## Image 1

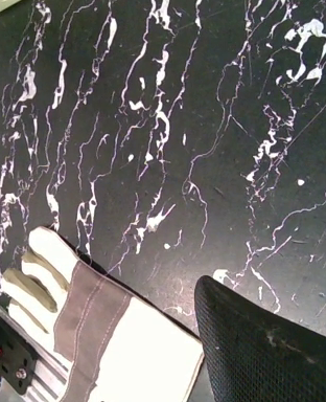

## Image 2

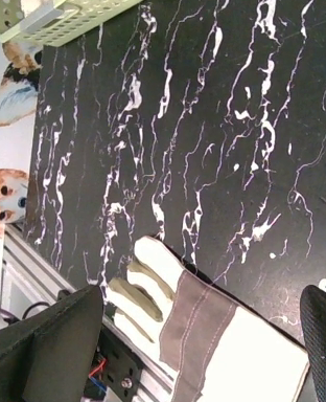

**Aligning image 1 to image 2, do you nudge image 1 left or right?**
Right

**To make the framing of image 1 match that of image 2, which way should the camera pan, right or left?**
Left

